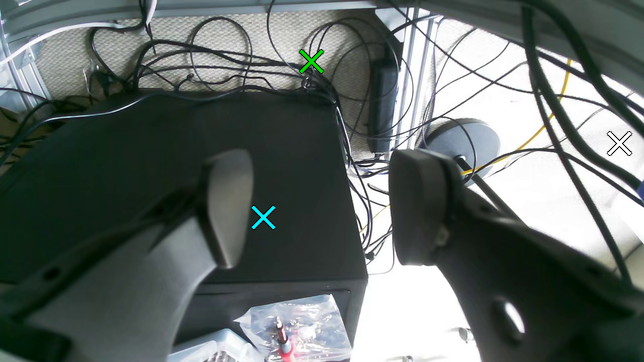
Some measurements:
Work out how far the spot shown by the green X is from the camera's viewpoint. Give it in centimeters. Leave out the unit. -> 60.8
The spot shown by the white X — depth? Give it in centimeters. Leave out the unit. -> 74.4
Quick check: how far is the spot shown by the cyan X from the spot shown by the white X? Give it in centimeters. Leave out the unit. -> 99.0
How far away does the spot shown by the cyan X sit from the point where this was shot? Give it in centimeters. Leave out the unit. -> 33.1
